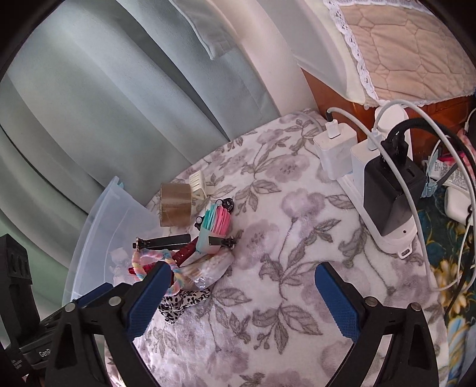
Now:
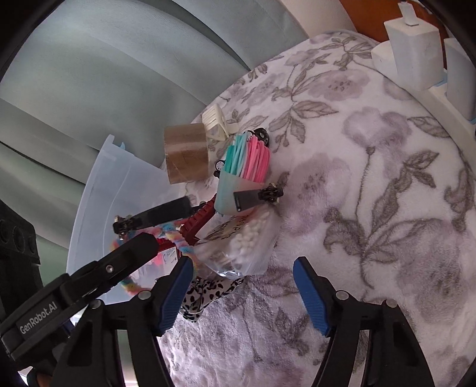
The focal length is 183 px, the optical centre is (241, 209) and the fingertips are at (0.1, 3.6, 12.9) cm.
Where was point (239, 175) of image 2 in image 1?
[211, 230]
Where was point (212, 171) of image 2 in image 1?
[193, 222]
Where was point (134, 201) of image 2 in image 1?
[128, 236]
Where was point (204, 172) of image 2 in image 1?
[186, 221]
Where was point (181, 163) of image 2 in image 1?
[171, 213]
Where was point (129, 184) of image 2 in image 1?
[127, 221]
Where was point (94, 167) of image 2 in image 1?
[99, 201]
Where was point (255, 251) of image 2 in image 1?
[215, 270]
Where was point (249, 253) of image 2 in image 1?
[211, 270]
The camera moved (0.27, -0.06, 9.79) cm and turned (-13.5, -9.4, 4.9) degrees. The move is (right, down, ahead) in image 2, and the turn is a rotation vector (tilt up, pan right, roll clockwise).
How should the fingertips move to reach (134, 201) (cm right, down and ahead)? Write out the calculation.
In image 1: (128, 236)
Lens distortion: too large to triangulate
Depth ≈ 24.7 cm
Right of the camera ≈ -16.4 cm
Down from the camera ≈ -1.3 cm
From the fingertips = (right, down, depth) - fingertips = (-16.4, -1.3, 24.7) - (0.1, 3.6, 12.9) = (-16.5, -4.9, 11.8) cm
Would closing now pinch that exact spot? no
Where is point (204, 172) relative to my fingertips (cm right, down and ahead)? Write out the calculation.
In image 1: (186, 221)
Lens distortion: too large to triangulate
Depth ≈ 23.9 cm
Right of the camera ≈ -4.9 cm
Down from the camera ≈ -5.0 cm
From the fingertips = (right, down, depth) - fingertips = (-4.9, -5.0, 23.9) - (0.1, 3.6, 12.9) = (-5.0, -8.6, 11.0) cm
Would closing now pinch that exact spot? no
